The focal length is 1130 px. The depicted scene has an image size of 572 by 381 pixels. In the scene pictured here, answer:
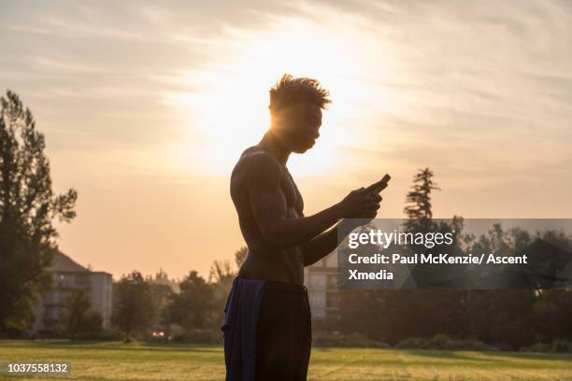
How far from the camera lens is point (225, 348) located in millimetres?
5387

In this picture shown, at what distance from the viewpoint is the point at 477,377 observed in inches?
1496

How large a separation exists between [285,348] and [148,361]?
45564 mm

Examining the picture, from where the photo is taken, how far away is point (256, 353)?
17.2 feet

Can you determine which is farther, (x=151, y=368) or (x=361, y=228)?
(x=151, y=368)

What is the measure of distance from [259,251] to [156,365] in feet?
134

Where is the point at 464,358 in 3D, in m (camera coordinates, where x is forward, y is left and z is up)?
(74.06, -11.72, -11.04)

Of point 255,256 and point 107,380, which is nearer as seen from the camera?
point 255,256

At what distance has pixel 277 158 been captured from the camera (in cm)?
539

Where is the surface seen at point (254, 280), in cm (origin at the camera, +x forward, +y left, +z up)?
(531, 15, -43)

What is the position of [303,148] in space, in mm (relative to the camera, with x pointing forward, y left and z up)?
(5277, -81, 199)

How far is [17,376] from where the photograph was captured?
28.6 m

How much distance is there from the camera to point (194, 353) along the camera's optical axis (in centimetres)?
6988

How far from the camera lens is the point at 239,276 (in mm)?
5398

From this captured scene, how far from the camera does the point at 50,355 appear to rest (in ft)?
187

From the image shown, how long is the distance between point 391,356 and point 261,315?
70372 mm

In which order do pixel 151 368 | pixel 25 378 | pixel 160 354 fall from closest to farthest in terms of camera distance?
1. pixel 25 378
2. pixel 151 368
3. pixel 160 354

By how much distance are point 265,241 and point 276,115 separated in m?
0.63

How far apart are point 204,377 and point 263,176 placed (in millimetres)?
28814

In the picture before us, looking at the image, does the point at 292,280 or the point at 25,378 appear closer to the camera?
the point at 292,280

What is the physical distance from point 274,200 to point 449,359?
63803 mm

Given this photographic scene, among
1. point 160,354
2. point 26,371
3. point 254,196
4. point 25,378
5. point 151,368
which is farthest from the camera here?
point 160,354

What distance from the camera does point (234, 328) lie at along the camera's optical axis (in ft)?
17.7
